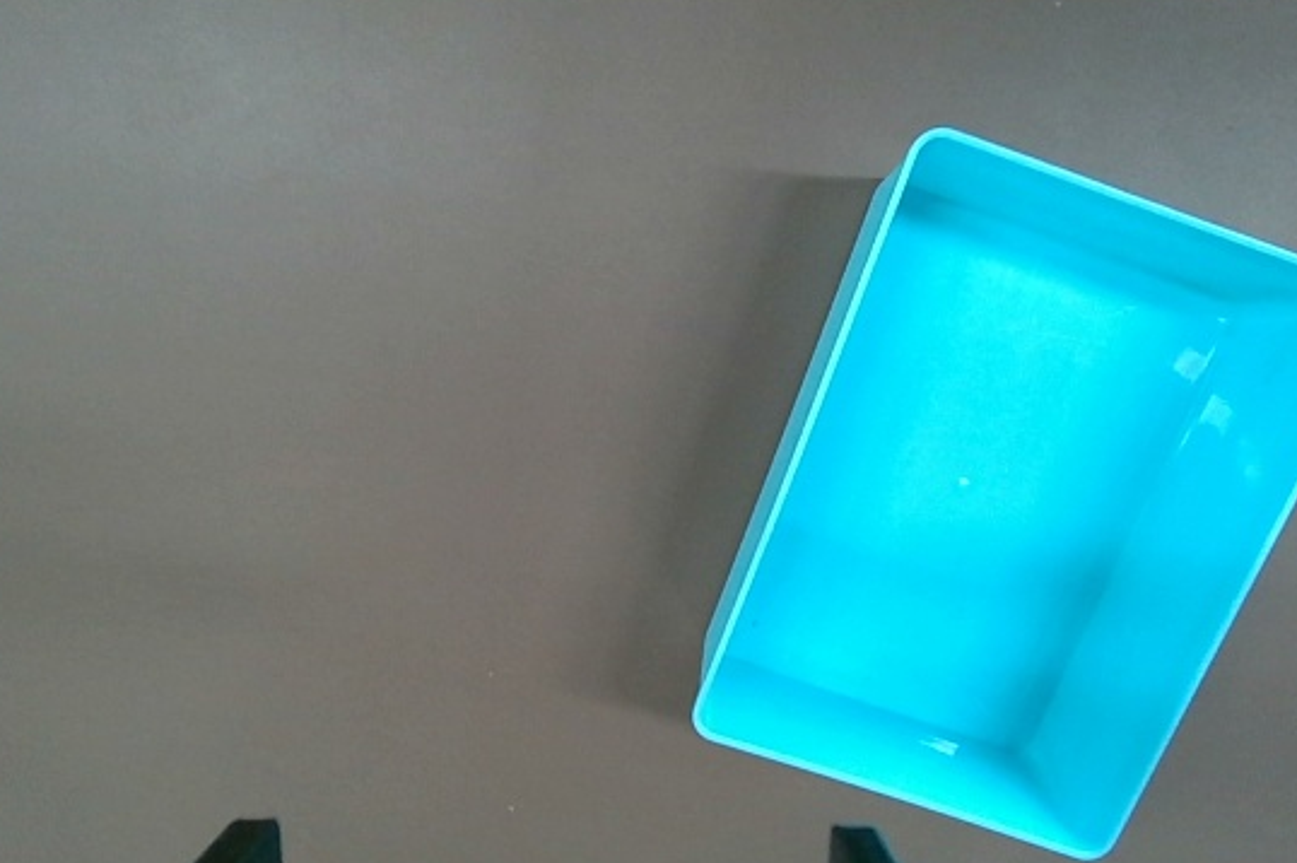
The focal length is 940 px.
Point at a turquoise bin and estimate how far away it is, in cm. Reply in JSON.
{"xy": [1071, 401], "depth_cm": 54.6}
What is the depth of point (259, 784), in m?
0.627
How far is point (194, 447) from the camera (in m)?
0.573
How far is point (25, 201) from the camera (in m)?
0.542
